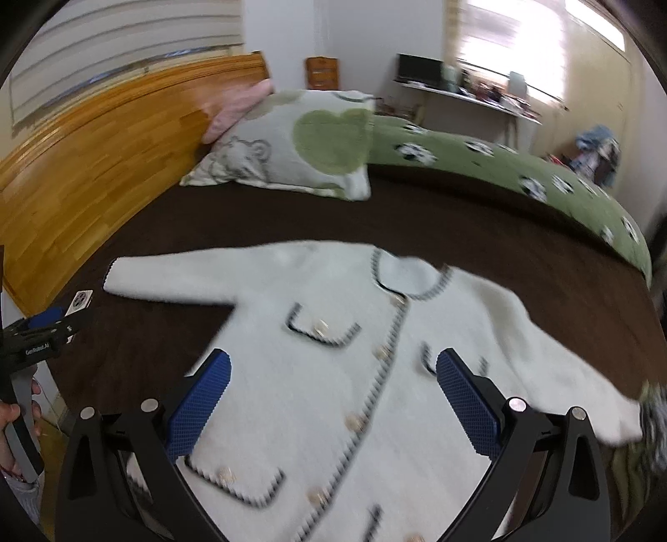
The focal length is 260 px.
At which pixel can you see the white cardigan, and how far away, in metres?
(333, 375), 0.342 metres

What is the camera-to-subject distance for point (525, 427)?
50 millimetres

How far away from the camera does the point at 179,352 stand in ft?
1.184

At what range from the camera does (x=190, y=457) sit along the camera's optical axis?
0.779 feet

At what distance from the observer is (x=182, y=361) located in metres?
0.351

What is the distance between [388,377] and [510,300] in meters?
0.271

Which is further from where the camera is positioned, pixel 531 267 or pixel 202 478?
pixel 531 267

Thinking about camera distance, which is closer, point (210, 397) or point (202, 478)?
point (210, 397)

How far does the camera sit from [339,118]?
0.659 m

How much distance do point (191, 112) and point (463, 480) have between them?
127.5 centimetres

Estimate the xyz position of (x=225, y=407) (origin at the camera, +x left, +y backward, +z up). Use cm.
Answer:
(14.6, -29.7, -17.6)

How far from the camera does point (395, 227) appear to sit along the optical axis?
599 mm

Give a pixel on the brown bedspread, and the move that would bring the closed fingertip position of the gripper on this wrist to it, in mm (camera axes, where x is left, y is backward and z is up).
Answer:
(292, 217), offset (102, -496, 188)

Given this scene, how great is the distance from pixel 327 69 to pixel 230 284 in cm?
206.0

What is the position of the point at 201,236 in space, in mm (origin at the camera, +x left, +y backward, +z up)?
(329, -582, 104)

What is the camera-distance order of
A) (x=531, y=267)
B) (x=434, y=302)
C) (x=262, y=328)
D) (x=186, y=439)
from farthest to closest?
(x=531, y=267) > (x=434, y=302) > (x=262, y=328) > (x=186, y=439)

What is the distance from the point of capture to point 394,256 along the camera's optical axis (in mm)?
528

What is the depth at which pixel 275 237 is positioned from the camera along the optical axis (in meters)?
0.571

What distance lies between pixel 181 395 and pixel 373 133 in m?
0.864
